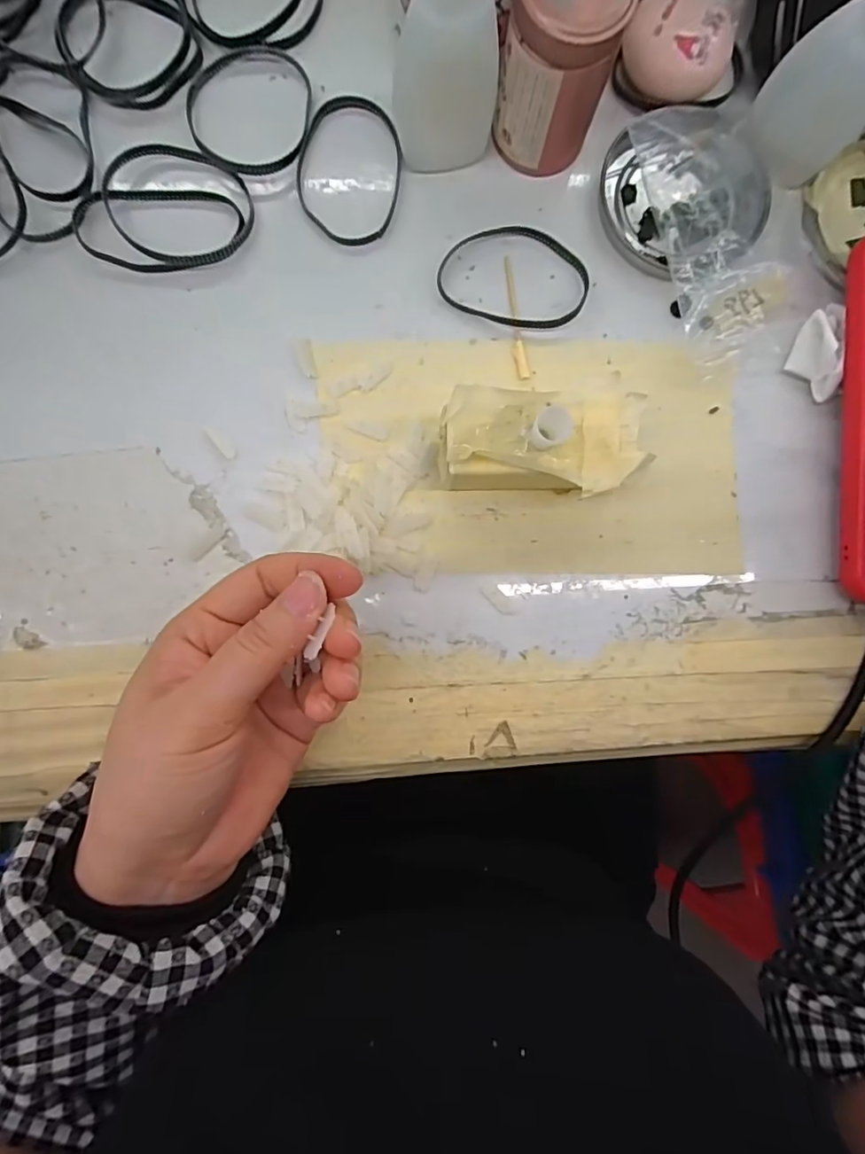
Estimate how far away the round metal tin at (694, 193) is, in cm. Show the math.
Edge pixels: (598, 191), (770, 191)
True size across the view ≈ 8.0 cm
Size in pixels = 770 - 598 = 172 px
Focal length ≈ 540 px
Distance from the camera = focal length * true size / size in pixels = 540 * 8.0 / 172 = 25.1 cm
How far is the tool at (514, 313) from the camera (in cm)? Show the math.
Edge pixels: (504, 258), (526, 381)
True size across the view ≈ 5.9 cm
Size in pixels = sqrt((526 - 504)^2 + (381 - 258)^2) = 125 px
Distance from the camera = focal length * true size / size in pixels = 540 * 5.9 / 125 = 25.5 cm
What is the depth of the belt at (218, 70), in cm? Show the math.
Edge pixels: (250, 45), (250, 177)
True size across the view ≈ 6.1 cm
Size in pixels = 177 - 45 = 132 px
Distance from the camera = focal length * true size / size in pixels = 540 * 6.1 / 132 = 25.0 cm
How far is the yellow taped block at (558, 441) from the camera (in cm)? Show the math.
Edge pixels: (440, 448), (651, 457)
True size across the view ≈ 9.0 cm
Size in pixels = sqrt((651 - 440)^2 + (457 - 448)^2) = 211 px
Distance from the camera = focal length * true size / size in pixels = 540 * 9.0 / 211 = 23.0 cm
